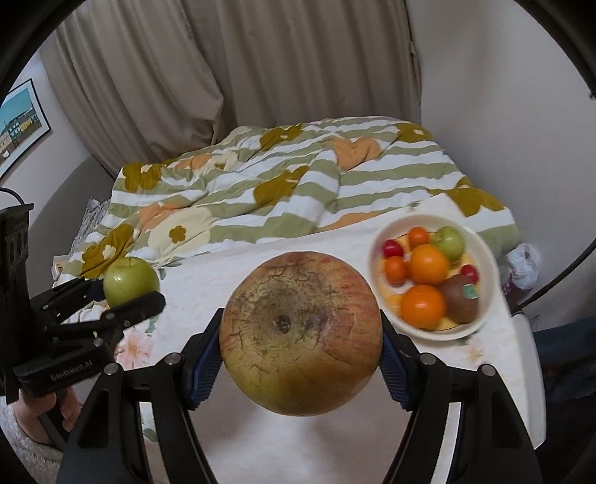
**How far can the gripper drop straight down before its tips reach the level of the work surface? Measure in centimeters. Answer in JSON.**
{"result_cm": 15.9}

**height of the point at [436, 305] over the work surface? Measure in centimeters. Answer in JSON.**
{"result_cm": 5.3}

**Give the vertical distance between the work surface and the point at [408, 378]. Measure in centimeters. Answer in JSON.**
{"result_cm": 19.8}

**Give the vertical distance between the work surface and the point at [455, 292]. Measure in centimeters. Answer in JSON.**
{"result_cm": 4.6}

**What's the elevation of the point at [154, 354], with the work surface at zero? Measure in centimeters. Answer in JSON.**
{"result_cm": 0.0}

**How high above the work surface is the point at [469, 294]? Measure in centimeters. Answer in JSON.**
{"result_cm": 4.8}

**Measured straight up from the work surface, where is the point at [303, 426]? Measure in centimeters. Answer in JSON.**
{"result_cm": 0.0}

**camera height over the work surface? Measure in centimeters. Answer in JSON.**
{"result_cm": 28.1}

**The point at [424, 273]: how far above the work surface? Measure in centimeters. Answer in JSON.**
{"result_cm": 5.0}

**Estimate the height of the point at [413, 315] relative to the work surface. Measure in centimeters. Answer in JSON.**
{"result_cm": 4.5}

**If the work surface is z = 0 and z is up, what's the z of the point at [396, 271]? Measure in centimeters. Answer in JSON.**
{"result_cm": 3.3}

